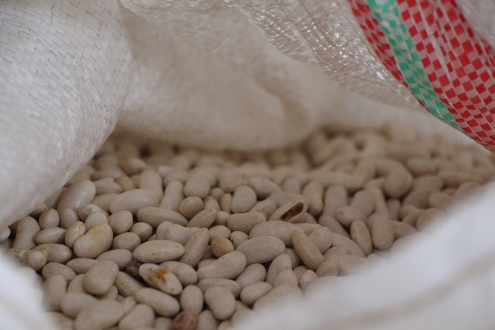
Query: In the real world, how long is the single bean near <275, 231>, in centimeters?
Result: 1.4 centimeters
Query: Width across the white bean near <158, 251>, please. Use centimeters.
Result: 0.6 centimeters
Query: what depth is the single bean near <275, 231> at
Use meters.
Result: 0.233 meters
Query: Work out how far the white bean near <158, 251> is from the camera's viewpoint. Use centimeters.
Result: 22.0 centimeters
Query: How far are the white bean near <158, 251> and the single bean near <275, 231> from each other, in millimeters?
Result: 34 millimeters
